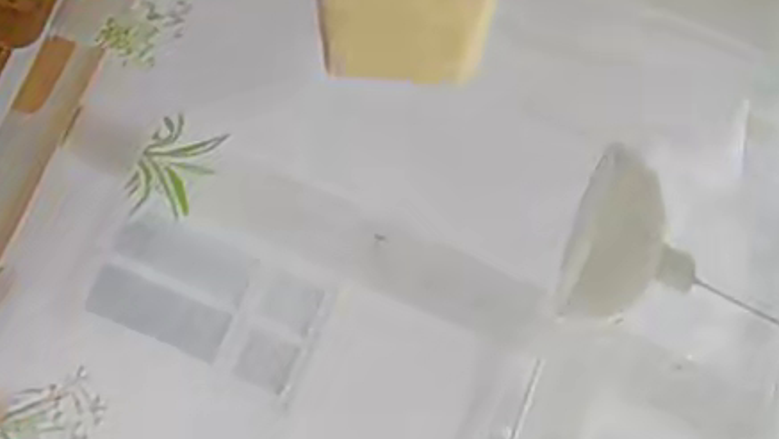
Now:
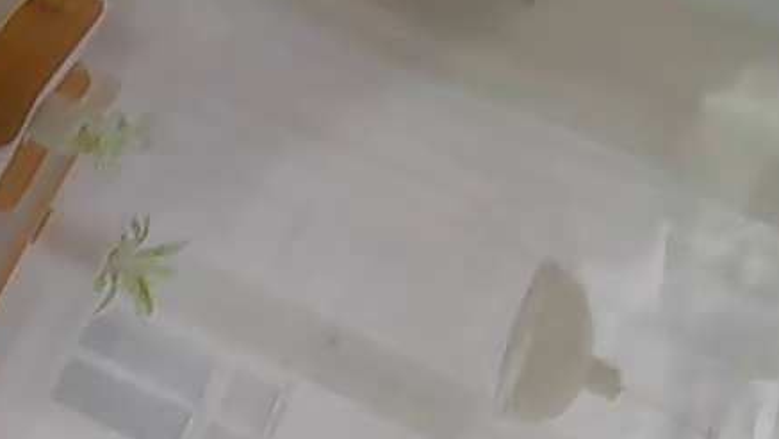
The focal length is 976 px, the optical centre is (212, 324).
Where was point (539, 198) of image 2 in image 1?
[605, 78]
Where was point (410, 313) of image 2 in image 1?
[464, 206]
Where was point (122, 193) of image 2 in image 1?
[154, 89]
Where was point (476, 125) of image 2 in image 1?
[537, 0]
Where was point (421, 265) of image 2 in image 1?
[476, 154]
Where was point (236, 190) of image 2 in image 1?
[275, 80]
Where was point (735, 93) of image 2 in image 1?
out of view
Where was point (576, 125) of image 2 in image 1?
out of view
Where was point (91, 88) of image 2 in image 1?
out of view
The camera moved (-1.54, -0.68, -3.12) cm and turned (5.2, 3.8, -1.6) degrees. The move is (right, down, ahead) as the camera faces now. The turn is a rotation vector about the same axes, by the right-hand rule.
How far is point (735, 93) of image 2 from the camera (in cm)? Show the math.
Match in image 1: out of view, so can't triangulate
Estimated depth ≈ 86.5 cm
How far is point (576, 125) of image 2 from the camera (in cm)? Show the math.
Match in image 1: out of view, so can't triangulate
Estimated depth ≈ 82.7 cm
